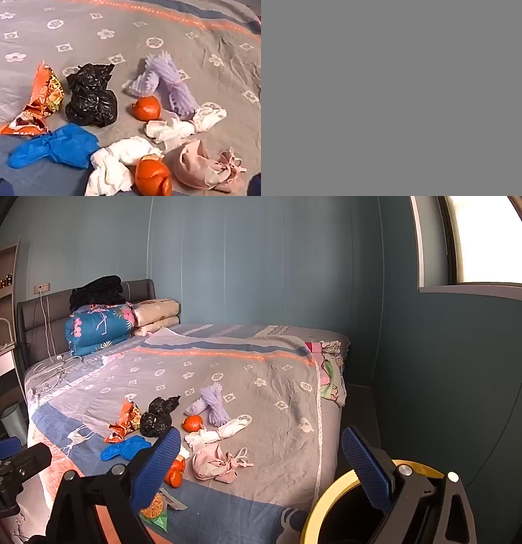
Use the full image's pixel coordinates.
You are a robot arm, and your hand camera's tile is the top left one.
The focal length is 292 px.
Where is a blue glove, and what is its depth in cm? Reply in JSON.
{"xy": [53, 148], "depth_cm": 37.9}
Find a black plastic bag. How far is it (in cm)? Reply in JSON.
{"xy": [90, 95], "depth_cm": 45.4}
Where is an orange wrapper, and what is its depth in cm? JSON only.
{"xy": [39, 103], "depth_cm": 42.9}
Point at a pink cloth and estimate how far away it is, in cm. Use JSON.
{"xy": [206, 164], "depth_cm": 37.0}
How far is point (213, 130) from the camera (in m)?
0.492
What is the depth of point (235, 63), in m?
0.679
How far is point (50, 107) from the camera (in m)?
0.474
